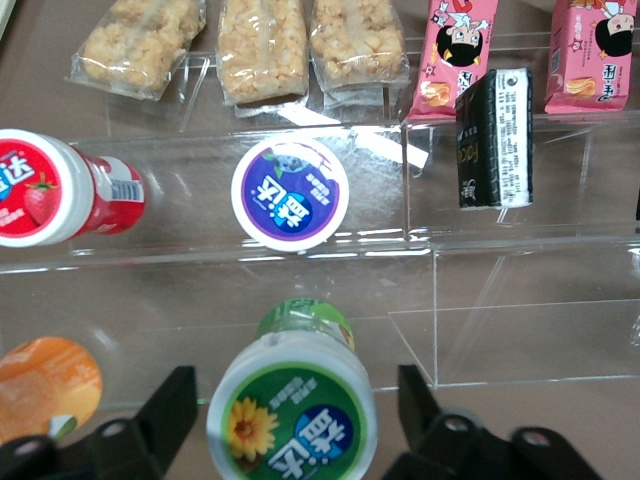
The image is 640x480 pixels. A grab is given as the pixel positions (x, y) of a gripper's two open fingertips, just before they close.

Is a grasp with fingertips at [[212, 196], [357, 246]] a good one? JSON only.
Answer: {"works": true}

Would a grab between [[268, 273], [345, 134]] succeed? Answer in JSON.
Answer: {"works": true}

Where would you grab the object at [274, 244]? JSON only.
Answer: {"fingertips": [[244, 248], [344, 145]]}

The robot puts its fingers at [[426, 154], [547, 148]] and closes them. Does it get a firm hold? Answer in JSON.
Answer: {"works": true}

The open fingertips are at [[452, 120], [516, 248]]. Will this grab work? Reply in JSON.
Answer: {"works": false, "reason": "slips"}

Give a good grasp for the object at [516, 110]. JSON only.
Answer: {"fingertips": [[430, 150], [544, 141]]}

